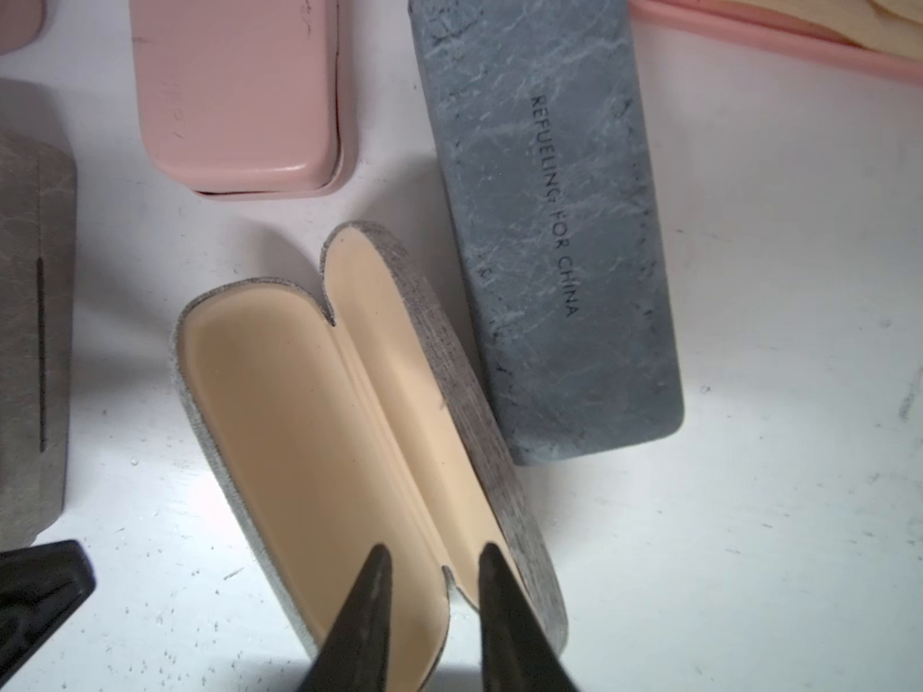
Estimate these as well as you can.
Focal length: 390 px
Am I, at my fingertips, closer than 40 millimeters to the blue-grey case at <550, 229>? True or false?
false

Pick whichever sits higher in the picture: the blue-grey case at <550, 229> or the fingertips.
the blue-grey case at <550, 229>

